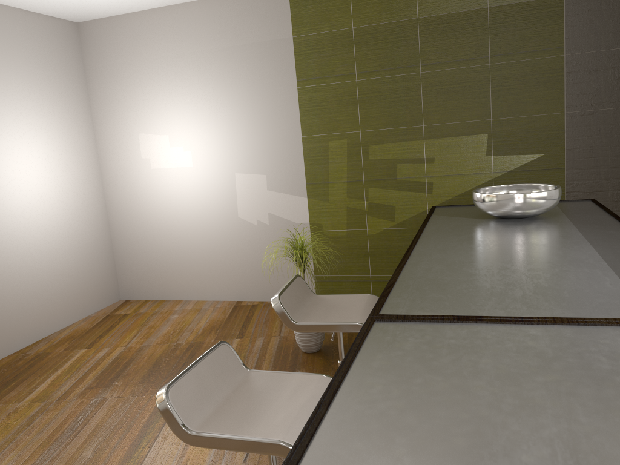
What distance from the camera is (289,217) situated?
15.9 ft

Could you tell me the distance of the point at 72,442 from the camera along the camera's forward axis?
2878mm

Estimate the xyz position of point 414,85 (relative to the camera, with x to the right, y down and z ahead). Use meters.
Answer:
(0.84, -1.18, 4.30)

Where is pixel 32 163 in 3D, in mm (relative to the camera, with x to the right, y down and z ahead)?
(-2351, -583, 4556)

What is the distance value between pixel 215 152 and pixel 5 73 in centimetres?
179

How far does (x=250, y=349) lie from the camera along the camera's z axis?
155 inches

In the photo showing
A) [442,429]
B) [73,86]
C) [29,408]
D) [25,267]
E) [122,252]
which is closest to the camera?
[442,429]

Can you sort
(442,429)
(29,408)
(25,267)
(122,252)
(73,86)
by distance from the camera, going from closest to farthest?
(442,429)
(29,408)
(25,267)
(73,86)
(122,252)

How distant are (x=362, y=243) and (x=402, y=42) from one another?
1677 mm

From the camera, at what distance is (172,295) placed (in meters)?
5.39

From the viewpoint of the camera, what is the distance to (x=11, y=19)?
4.39 m

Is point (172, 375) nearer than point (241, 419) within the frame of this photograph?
No

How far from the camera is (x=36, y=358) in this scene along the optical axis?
4.15 m

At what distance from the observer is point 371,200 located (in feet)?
15.1

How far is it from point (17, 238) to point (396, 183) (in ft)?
10.3

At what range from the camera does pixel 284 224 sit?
4877 millimetres

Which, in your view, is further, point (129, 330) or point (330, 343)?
point (129, 330)

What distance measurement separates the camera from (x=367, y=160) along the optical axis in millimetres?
4532

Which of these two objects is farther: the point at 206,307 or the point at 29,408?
the point at 206,307

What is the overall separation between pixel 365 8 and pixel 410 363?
157 inches

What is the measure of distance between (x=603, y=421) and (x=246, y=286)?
459 cm

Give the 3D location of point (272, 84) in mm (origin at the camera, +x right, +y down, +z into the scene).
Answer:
(-328, -1283, 4655)

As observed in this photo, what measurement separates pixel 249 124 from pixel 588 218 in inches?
134
